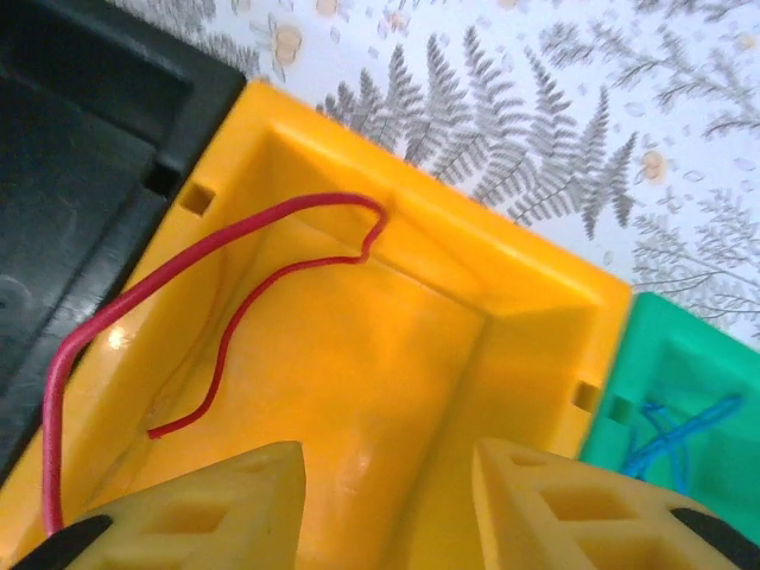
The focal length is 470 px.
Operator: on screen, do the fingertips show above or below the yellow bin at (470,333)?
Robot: below
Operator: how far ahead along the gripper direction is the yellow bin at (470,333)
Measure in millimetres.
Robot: 101 millimetres
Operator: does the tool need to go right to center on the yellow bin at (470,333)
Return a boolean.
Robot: true
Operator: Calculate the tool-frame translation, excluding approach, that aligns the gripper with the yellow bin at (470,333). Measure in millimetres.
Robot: 37 millimetres right, 31 millimetres down
